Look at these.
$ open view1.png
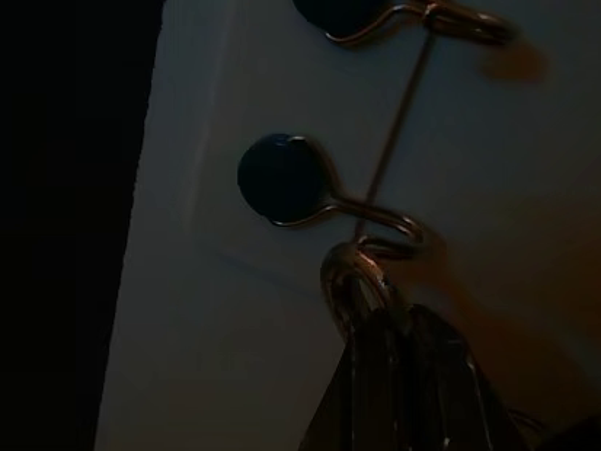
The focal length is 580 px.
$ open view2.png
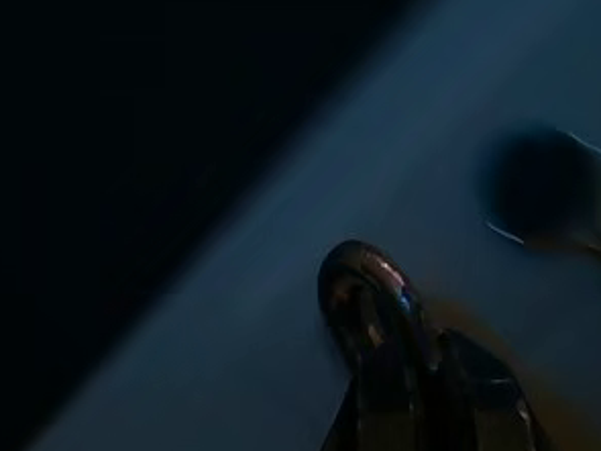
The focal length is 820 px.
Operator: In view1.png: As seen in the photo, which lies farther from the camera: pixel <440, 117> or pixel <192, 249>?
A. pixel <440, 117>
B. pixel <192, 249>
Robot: B. pixel <192, 249>
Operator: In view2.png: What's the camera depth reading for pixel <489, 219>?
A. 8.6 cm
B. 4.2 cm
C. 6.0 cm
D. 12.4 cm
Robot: D. 12.4 cm
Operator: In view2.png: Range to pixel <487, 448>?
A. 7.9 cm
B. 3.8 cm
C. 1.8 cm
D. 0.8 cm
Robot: A. 7.9 cm
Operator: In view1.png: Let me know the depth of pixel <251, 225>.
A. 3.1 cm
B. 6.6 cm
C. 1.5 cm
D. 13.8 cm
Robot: D. 13.8 cm
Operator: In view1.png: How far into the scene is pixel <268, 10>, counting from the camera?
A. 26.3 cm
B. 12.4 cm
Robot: B. 12.4 cm
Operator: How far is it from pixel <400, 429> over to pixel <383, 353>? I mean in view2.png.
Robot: 1.5 cm
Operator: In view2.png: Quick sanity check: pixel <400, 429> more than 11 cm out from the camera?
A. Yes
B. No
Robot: B. No
